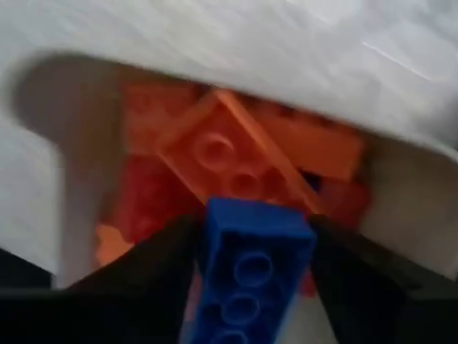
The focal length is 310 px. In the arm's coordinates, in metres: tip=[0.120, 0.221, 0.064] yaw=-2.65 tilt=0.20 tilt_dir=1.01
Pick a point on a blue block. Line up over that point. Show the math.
Blue block: at (249, 272)
Spot straight below the gripper: (252, 223)
Offset right in the picture ≈ 0.001 m
Offset up in the picture ≈ 0.000 m
Picture right, in the arm's axes = (cos(yaw), sin(yaw)) = (cos(-2.65), sin(-2.65)) = (-0.882, -0.472)
Picture up, in the arm's axes = (-sin(yaw), cos(yaw)) = (0.472, -0.882)
Move = offset right · picture right + offset up · picture up = 0.001 · (-0.882, -0.472) + 0.000 · (0.472, -0.882) = (-0.001, 0.000) m
Target = tip + move = (0.120, 0.221) + (-0.001, 0.000) = (0.119, 0.221) m
Length of the move = √((-0.001)² + 0.000²) = 0.001 m
Lined up before the move (within 0.02 m)? 0.001 < 0.02, so yes
